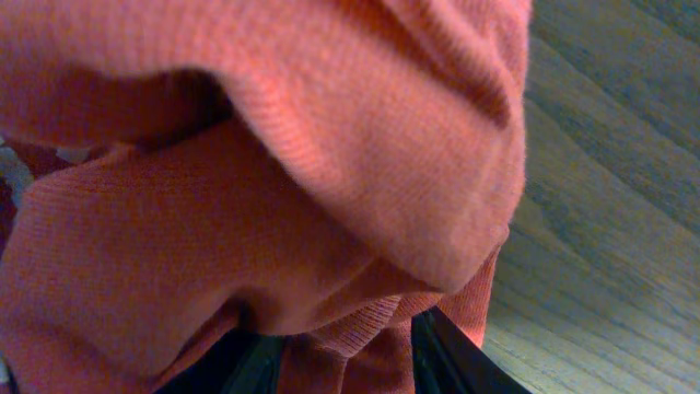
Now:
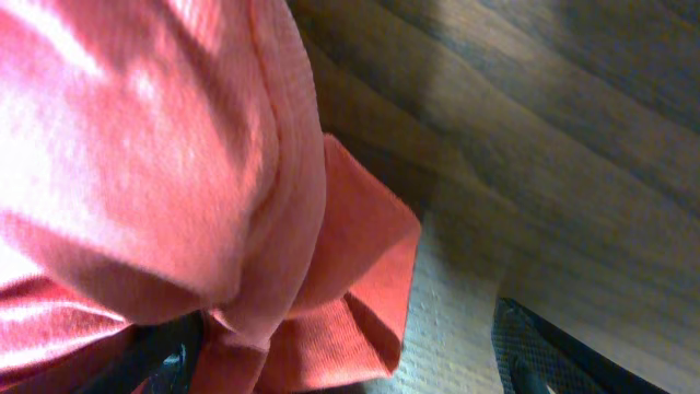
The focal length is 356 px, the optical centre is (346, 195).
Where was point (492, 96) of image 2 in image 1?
[577, 156]
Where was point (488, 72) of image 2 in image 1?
[575, 133]
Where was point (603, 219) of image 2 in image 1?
[675, 285]
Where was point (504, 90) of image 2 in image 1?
[590, 152]
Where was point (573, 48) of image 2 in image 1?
[663, 119]
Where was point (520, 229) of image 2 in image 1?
[589, 286]
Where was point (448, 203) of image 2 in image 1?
[521, 254]
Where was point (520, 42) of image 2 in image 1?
[610, 108]
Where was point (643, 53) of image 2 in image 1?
out of view
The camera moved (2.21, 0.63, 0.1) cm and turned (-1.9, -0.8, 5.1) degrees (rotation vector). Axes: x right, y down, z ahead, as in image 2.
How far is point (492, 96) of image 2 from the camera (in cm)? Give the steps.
Same point in image 1: (577, 156)
Lens distortion: small
Corrected for the turn = (577, 156) rotated by (1.9, 0.8, -5.1) degrees = (580, 123)
Parallax in x = 580 - 492 = 88 px
Pixels from centre = 580 - 346 = 234 px
Depth = (focal length × move right - pixels from centre × move ahead) / parallax = (356 × 2.21 - 234 × 0.1) / 88 = (786.76 - 23.4) / 88 = 763.36 / 88 = 8.7 cm
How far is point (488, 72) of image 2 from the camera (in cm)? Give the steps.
Same point in image 1: (575, 133)
Lens distortion: small
Corrected for the turn = (575, 133) rotated by (1.9, 0.8, -5.1) degrees = (577, 99)
Parallax in x = 577 - 488 = 89 px
Pixels from centre = 577 - 346 = 231 px
Depth = (focal length × move right - pixels from centre × move ahead) / parallax = (356 × 2.21 - 231 × 0.1) / 89 = (786.76 - 23.1) / 89 = 763.66 / 89 = 8.6 cm
